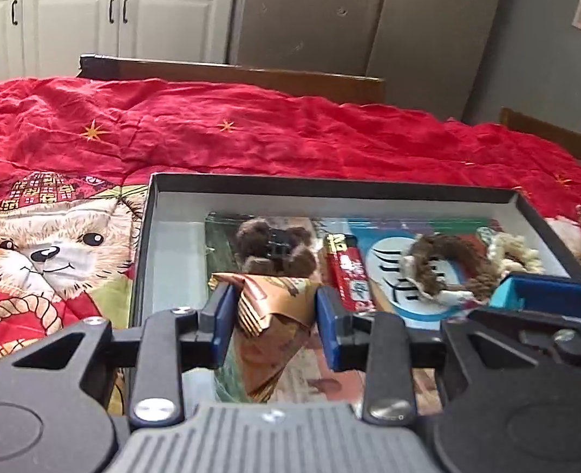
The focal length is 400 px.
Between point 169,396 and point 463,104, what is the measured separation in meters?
1.62

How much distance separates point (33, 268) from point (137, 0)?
1.49 m

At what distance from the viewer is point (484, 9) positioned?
1.18 m

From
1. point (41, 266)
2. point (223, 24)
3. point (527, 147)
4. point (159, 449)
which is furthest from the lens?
point (223, 24)

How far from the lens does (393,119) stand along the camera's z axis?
48.2cm

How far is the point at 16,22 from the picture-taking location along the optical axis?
47.95 inches

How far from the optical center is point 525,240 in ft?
0.99

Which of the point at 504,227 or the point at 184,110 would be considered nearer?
the point at 504,227

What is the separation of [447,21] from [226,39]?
0.86 metres

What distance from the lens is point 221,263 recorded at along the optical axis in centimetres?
24.9

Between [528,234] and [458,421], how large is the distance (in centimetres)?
32.4

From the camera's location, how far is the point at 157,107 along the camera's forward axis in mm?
399

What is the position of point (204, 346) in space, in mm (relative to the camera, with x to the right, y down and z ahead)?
(-22, 29, 102)

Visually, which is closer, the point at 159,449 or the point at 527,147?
the point at 159,449

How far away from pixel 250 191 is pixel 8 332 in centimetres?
18.3

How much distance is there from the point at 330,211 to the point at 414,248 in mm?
68

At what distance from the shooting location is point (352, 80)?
1.847 feet

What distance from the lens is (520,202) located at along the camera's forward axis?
33.2 cm

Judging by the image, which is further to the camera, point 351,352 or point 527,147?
point 527,147

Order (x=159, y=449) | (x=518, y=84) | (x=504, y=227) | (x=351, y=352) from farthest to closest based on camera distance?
(x=518, y=84) → (x=504, y=227) → (x=351, y=352) → (x=159, y=449)

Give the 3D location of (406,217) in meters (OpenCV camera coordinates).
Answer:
(0.094, -0.014, 0.317)

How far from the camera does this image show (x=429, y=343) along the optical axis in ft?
0.31

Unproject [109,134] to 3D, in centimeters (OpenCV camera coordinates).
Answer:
(-16.8, -9.2, 33.9)
